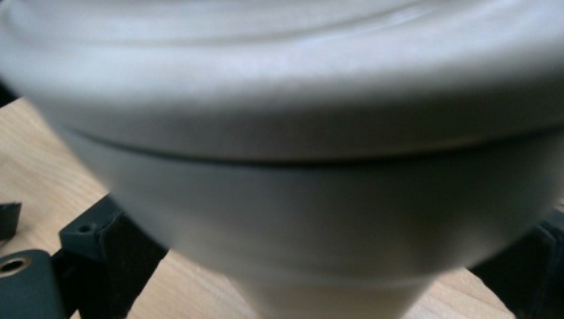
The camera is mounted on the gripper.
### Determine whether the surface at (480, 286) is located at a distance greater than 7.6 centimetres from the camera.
Yep.

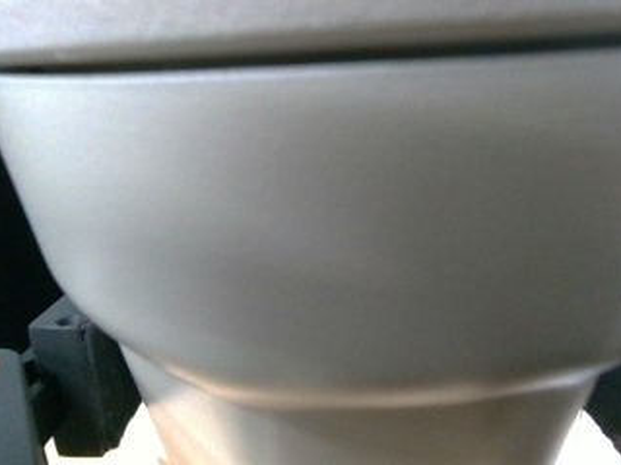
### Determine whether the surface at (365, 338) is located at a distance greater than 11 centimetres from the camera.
Nope.

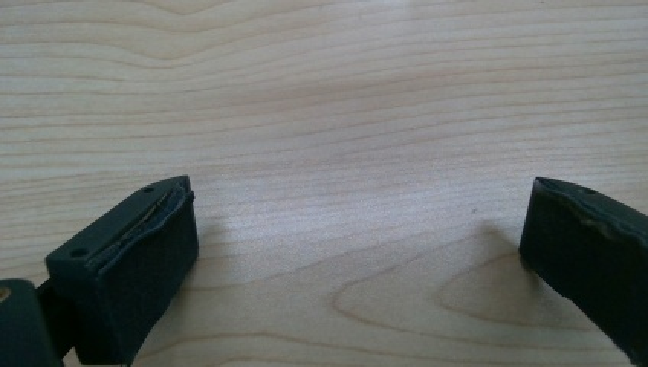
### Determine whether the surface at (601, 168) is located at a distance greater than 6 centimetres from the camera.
Yep.

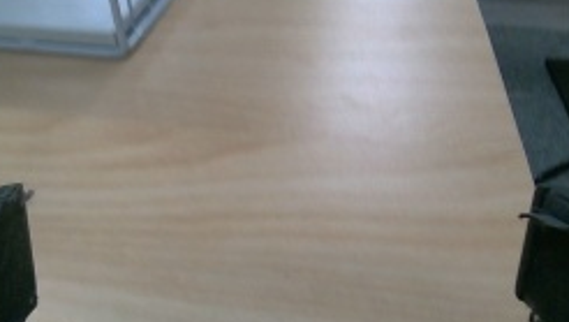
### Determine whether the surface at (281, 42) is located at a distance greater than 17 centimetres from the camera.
Yep.

